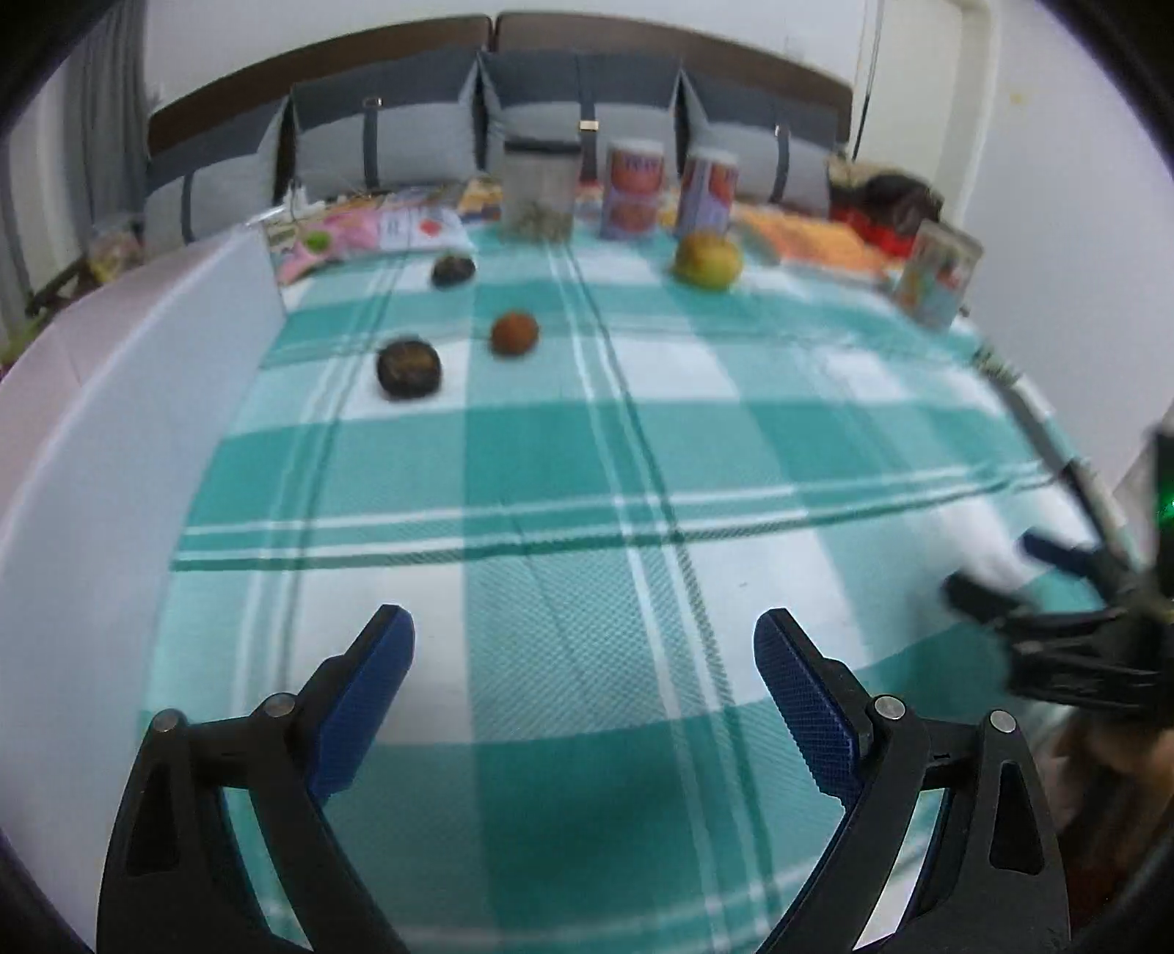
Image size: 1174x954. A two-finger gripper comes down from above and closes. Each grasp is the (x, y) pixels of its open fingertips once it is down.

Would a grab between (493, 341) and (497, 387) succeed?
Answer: No

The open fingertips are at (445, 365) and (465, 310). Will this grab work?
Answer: No

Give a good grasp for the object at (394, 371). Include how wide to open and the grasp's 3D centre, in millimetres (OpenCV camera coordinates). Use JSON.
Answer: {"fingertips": [[361, 378], [466, 383]], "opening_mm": 71, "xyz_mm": [-103, -64, 256]}

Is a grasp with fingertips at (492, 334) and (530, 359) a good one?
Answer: Yes

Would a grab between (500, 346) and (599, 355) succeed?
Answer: No

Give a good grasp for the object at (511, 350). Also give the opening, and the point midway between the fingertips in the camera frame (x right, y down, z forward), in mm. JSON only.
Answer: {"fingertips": [[467, 342], [563, 348]], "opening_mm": 65, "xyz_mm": [-44, -93, 287]}

